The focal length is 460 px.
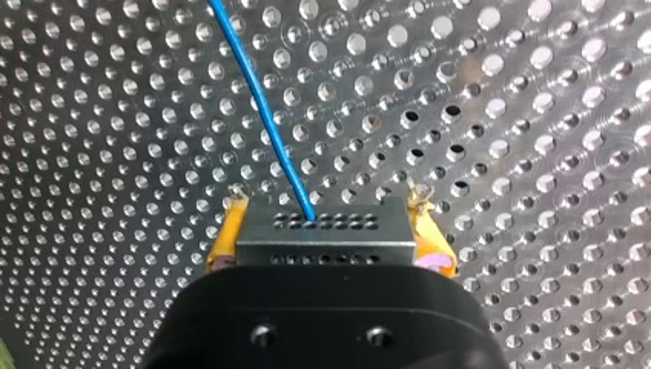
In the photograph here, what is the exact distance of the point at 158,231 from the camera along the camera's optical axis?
12.66 inches

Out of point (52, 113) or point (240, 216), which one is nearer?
point (240, 216)

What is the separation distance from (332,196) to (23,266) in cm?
29.3

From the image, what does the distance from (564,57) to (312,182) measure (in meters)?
0.14

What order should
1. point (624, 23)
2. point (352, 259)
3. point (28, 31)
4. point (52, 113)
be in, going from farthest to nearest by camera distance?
point (52, 113), point (28, 31), point (624, 23), point (352, 259)

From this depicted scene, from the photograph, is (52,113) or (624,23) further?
(52,113)

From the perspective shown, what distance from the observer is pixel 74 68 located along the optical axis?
281mm

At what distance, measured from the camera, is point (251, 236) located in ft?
0.37

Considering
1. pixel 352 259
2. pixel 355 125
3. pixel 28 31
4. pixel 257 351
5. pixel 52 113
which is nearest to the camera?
pixel 257 351

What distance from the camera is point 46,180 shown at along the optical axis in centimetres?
33.3

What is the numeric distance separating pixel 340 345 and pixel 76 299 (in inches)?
15.17

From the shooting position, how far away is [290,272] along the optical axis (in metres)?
0.09

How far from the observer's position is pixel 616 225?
0.22 metres

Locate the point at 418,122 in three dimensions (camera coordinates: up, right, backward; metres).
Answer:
(0.034, 0.047, -0.230)

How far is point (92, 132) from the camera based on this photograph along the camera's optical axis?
0.30 metres

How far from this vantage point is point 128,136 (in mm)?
291

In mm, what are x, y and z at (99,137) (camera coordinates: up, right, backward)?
(34, -146, -299)

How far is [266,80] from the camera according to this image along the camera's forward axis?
247mm

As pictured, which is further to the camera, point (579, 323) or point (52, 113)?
point (52, 113)

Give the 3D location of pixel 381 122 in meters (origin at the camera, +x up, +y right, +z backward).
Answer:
(0.035, 0.029, -0.236)

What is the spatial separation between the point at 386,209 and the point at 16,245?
0.38m

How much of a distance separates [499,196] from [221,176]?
0.16m

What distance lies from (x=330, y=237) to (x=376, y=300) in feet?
0.11
